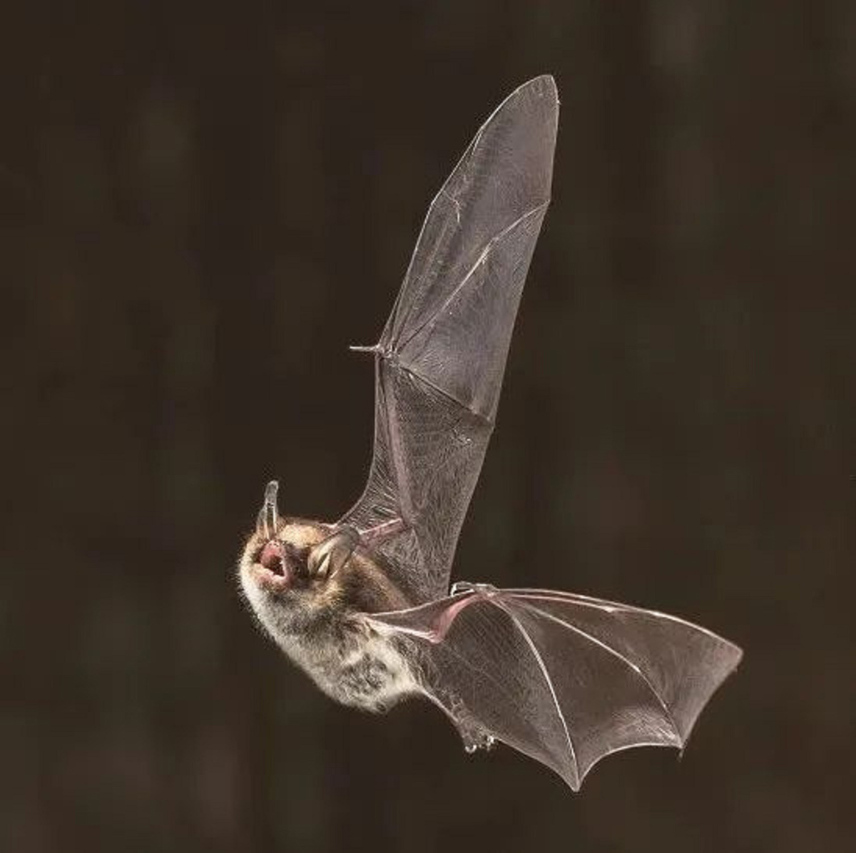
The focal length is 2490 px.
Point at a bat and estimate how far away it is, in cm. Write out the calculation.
Pixel: (423, 501)
Edges: (489, 116), (489, 742)
Apparent size = 742 - 116 = 626 px
Actual size ≈ 14.5 cm
Depth = focal length × actual size / apparent size = 2490 × 14.5 / 626 = 57.7 cm
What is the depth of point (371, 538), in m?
0.58
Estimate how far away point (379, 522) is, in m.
0.58
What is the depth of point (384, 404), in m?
0.60
